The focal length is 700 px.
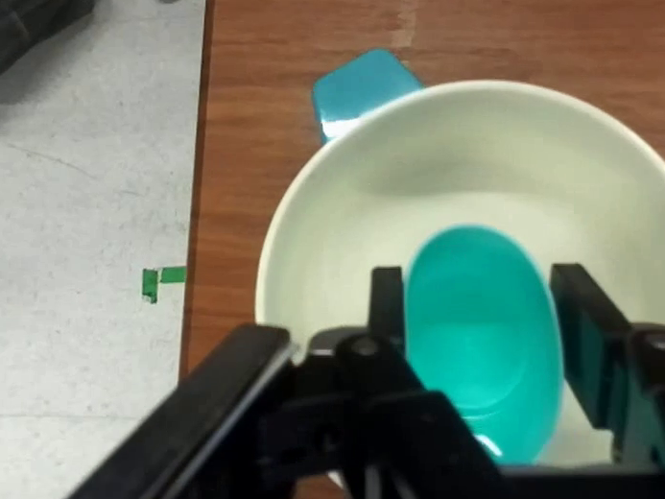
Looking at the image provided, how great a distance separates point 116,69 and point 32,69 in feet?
0.440

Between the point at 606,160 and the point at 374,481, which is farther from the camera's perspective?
the point at 606,160

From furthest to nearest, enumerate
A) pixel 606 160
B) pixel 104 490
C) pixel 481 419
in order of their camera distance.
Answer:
1. pixel 606 160
2. pixel 481 419
3. pixel 104 490

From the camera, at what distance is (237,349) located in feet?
0.399

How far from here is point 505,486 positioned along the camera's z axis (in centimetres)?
8.4

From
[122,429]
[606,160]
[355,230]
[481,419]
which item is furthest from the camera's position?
[122,429]

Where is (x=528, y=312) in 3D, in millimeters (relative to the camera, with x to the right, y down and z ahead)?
(51, 16, 180)

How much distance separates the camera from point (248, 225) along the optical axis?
0.266 meters

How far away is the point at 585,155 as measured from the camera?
20.2cm

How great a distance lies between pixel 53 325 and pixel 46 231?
0.138 m

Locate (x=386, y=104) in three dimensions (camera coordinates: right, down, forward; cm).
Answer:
(1.5, -4.2, 20.0)

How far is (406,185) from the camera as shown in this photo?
0.222 meters

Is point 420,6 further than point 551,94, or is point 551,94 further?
point 420,6

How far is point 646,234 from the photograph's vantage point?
0.645ft

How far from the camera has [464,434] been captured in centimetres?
9.4

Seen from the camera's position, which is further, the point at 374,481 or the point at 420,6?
the point at 420,6

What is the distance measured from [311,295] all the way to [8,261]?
96.1 centimetres

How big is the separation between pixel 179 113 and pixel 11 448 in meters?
0.537

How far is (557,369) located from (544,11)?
14.9cm

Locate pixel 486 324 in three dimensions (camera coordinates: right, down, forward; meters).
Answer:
(0.041, 0.020, 0.184)

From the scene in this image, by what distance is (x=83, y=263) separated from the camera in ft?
3.405

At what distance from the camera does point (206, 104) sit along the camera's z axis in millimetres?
272

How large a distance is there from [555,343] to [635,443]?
1.95 inches
